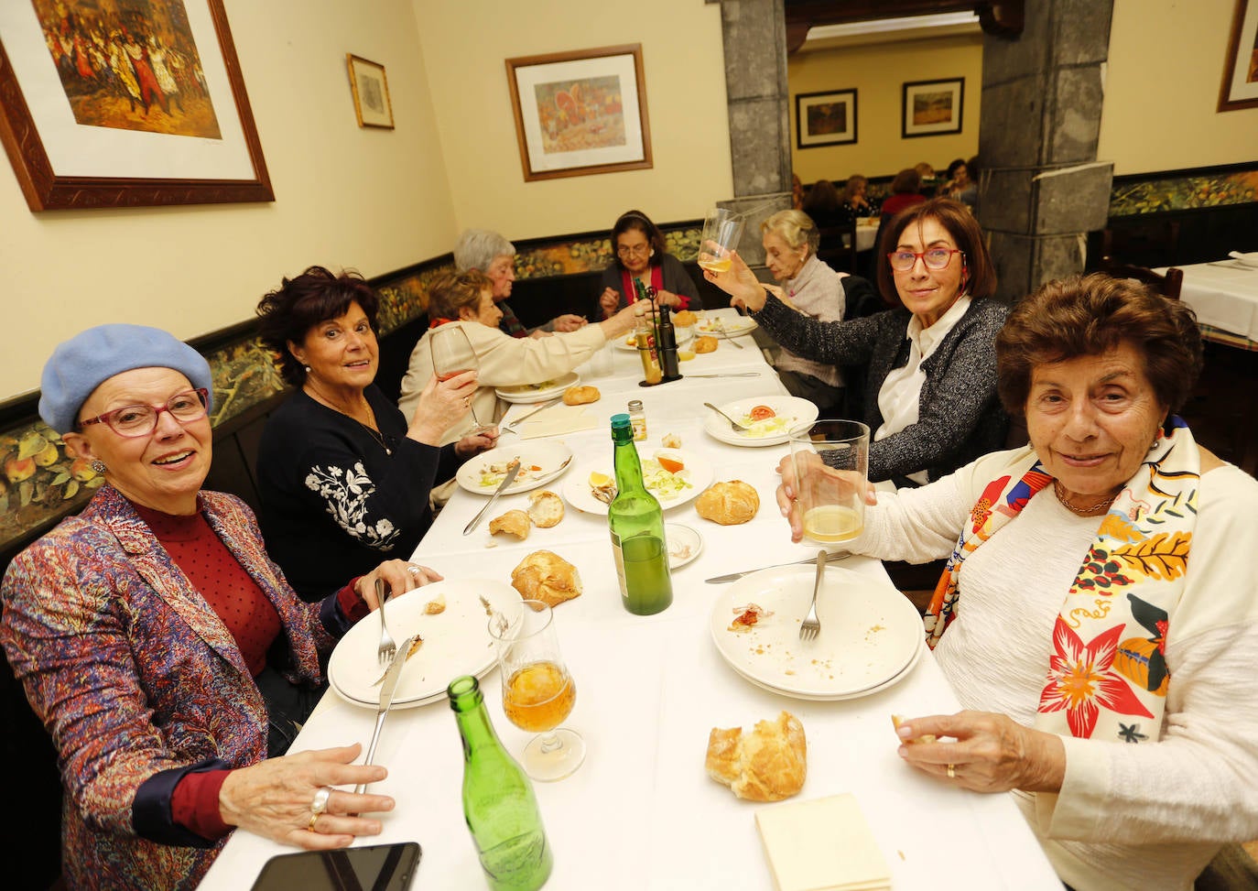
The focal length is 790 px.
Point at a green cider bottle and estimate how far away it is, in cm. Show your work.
Pixel: (638, 530)
Endpoints: (621, 414), (651, 613)
Size in pixels = √((651 - 621)² + (613 - 414)²) = 201 px
True size ≈ 26.4 cm
Distance from the camera = focal length · true size / size in pixels = 790 · 26.4 / 201 = 103.8 cm
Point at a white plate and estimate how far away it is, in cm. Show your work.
Pixel: (843, 638)
Endpoints: (710, 625), (921, 638)
Size in pixels = √((921 - 710)² + (638 - 625)²) = 211 px
True size ≈ 25.3 cm
Distance from the camera = focal length · true size / size in pixels = 790 · 25.3 / 211 = 94.7 cm
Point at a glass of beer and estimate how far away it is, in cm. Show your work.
Pixel: (537, 689)
Endpoints: (517, 604), (558, 779)
Size in pixels = √((558 - 517)² + (779 - 604)²) = 180 px
True size ≈ 19.0 cm
Distance from the camera = focal length · true size / size in pixels = 790 · 19.0 / 180 = 83.4 cm
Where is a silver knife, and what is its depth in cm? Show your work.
Pixel: (386, 700)
Endpoints: (357, 793), (411, 635)
Size in pixels = √((411 - 357)² + (793 - 635)²) = 167 px
True size ≈ 19.6 cm
Distance from the camera = focal length · true size / size in pixels = 790 · 19.6 / 167 = 92.7 cm
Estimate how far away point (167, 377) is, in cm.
108.9
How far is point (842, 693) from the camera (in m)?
0.84
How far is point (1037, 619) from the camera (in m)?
0.96
